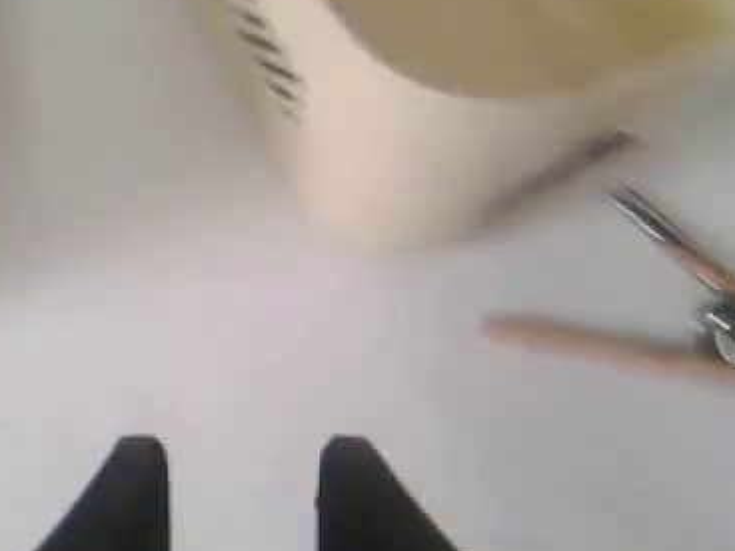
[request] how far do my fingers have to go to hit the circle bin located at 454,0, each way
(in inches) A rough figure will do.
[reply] 4 in right, 1 in up, 14 in forward
